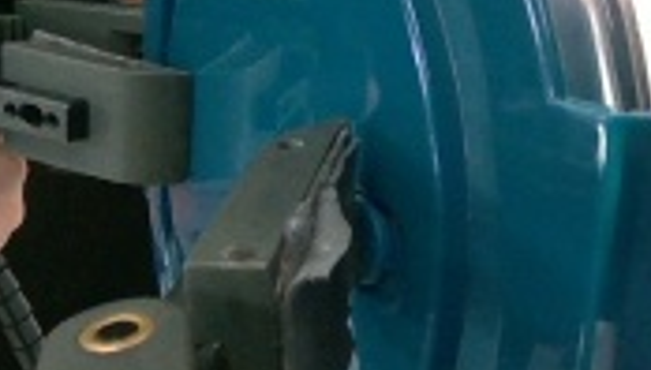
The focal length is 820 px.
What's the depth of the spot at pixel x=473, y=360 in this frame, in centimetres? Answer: 10 centimetres
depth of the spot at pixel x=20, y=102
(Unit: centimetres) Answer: 17 centimetres
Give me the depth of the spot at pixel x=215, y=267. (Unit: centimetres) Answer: 8 centimetres
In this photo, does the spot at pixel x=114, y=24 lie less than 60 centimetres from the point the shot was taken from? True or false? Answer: true
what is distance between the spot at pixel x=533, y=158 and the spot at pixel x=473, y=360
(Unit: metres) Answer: 0.03 metres
